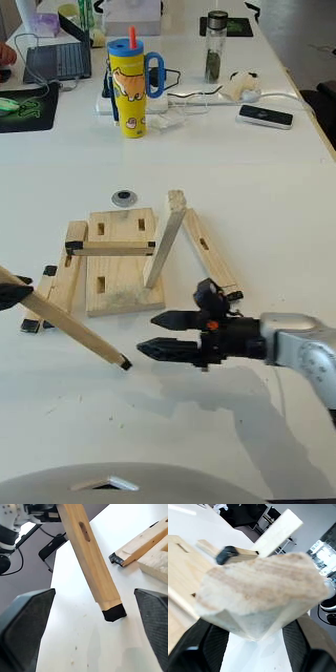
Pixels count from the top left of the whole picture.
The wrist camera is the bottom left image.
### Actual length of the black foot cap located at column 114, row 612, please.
Approximately 3.0 centimetres.

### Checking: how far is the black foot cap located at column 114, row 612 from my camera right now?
Approximately 15.3 centimetres.

